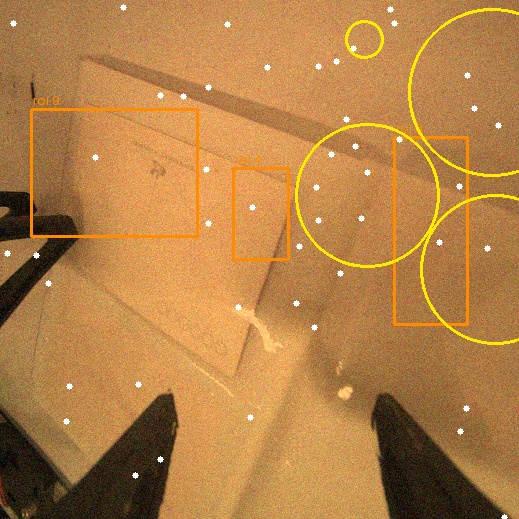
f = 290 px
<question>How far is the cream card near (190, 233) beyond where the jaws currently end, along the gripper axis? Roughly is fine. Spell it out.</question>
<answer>Seven centimetres.</answer>
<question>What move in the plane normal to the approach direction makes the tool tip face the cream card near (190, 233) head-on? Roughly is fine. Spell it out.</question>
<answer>Four centimetres to the left / three centimetres up.</answer>
